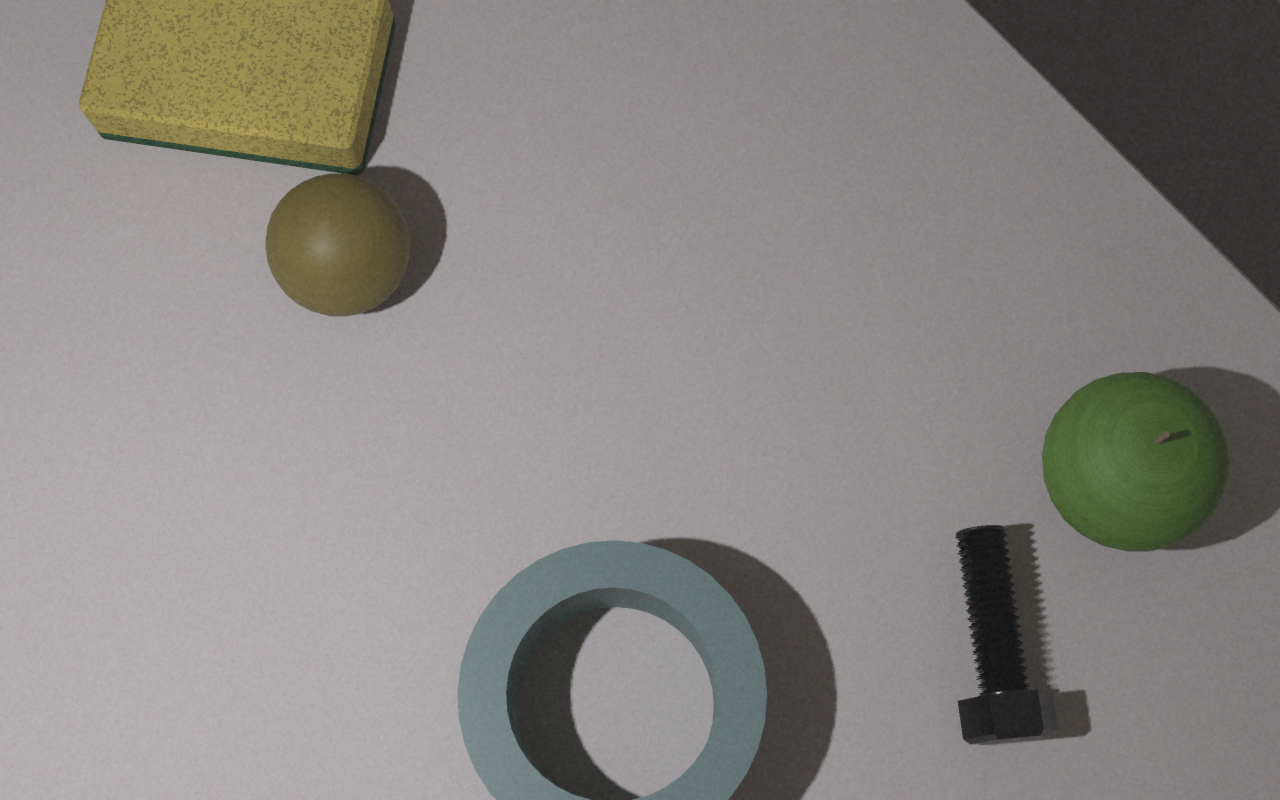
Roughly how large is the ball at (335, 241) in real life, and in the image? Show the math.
True size: about 5.5 cm
Endpoints: (296, 186), (379, 303)
Apparent size = sqrt((379 - 296)^2 + (303 - 186)^2) = 143 px
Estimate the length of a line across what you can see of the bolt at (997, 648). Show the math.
True size: about 8.1 cm
Endpoints: (980, 526), (1011, 741)
Apparent size = sqrt((1011 - 980)^2 + (741 - 526)^2) = 217 px
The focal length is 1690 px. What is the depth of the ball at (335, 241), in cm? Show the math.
Depth = focal length * true size / apparent size = 1690 * 5.5 / 143 = 65.0 cm
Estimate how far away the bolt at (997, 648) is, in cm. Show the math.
Depth = focal length * true size / apparent size = 1690 * 8.1 / 217 = 63.1 cm
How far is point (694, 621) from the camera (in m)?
0.612
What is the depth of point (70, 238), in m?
0.705
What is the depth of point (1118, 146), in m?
1.365
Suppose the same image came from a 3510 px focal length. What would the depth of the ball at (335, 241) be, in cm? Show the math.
Depth = focal length * true size / apparent size = 3510 * 5.5 / 143 = 135.0 cm
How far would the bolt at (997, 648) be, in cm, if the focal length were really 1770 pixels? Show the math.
Depth = focal length * true size / apparent size = 1770 * 8.1 / 217 = 66.1 cm
